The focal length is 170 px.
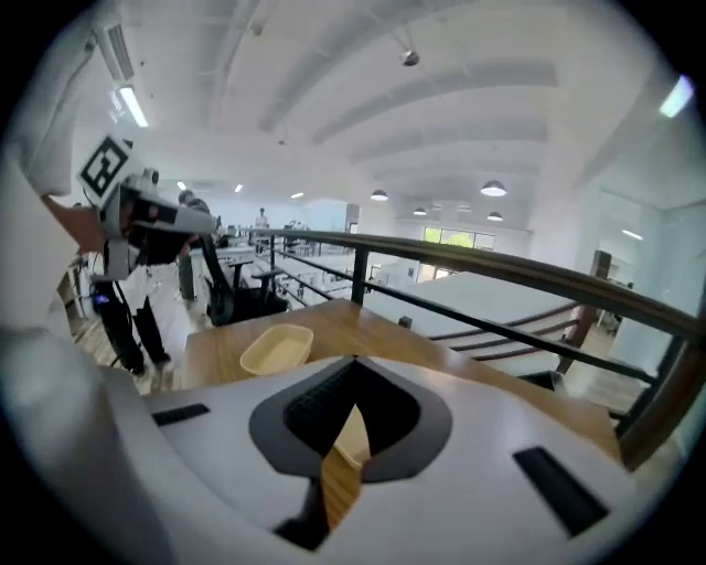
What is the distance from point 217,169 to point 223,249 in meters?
4.418

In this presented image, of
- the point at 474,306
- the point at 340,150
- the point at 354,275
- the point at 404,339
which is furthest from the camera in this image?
the point at 340,150

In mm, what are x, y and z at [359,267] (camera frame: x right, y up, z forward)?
(10, 49, 849)

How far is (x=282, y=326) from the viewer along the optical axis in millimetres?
405

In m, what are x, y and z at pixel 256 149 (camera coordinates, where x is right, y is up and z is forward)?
(-2.961, 3.758, 3.734)

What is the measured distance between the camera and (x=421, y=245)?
1.921 ft

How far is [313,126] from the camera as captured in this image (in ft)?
11.032

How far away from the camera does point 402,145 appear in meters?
3.746

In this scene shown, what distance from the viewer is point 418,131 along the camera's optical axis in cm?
312.7

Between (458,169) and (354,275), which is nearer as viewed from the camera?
(354,275)

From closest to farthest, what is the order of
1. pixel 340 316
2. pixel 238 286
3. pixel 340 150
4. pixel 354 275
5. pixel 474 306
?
pixel 340 316
pixel 354 275
pixel 238 286
pixel 474 306
pixel 340 150

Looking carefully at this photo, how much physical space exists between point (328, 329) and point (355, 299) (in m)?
0.411

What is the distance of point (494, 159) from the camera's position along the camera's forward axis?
2.996 metres

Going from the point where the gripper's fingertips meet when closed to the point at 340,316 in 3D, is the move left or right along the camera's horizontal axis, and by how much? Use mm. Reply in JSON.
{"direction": "left", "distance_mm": 52}

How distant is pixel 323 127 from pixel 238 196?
12.185 feet

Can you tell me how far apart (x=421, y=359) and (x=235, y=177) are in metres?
6.266

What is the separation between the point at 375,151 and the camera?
4242mm

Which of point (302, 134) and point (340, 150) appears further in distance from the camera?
point (340, 150)

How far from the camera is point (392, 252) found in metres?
0.685

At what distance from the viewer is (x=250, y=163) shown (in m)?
3.988

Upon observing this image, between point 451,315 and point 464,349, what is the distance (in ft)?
5.887

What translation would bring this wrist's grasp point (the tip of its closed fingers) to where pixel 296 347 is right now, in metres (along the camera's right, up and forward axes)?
(-0.145, -0.122, 0.276)

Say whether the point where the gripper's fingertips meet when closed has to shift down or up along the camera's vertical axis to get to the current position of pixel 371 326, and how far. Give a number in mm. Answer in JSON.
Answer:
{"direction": "down", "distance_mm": 108}

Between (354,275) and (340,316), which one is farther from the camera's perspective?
(354,275)

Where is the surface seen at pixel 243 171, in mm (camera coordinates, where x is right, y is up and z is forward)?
(-3504, 3250, 4019)

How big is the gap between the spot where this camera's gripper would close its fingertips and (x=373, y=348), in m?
0.349

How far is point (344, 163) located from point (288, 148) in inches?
76.20
